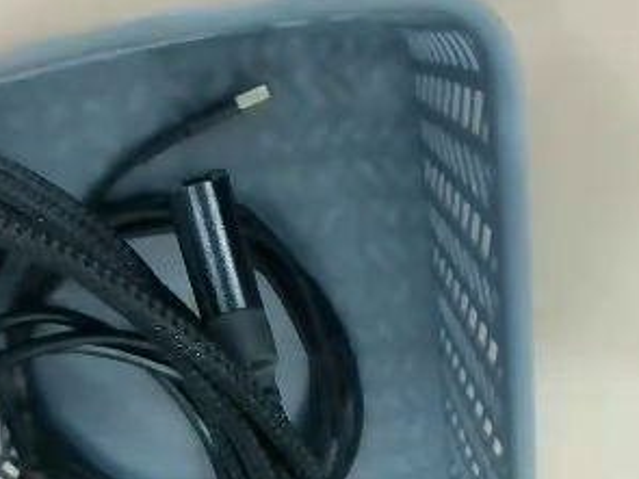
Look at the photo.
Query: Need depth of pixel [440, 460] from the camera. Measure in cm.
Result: The depth is 35.7 centimetres.
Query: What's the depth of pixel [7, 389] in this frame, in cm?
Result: That's 32.6 centimetres.
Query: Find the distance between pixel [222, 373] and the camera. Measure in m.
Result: That's 0.130 metres.
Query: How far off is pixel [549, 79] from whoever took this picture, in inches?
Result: Approximately 12.2 inches.
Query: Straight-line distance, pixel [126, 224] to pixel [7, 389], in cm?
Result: Close to 9.5 centimetres.
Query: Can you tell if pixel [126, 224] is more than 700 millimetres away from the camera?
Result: no
